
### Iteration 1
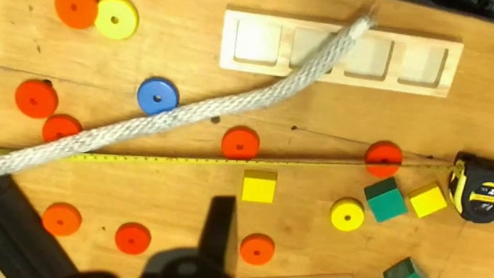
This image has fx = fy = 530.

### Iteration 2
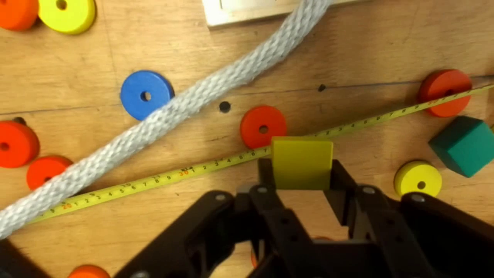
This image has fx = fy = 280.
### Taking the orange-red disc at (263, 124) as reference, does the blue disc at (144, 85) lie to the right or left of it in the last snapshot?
left

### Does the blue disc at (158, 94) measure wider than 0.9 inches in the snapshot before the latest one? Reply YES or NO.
YES.

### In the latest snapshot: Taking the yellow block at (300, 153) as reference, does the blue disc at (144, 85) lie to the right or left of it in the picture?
left

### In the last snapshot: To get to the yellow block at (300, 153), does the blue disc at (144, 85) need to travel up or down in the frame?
down

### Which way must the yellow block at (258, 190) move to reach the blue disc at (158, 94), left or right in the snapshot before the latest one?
left

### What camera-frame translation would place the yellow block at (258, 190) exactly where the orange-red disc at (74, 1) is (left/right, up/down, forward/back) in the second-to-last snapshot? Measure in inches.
6.0 to the left, 6.6 up, 3.4 back

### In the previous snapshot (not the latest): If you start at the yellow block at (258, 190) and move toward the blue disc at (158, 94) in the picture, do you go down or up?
up

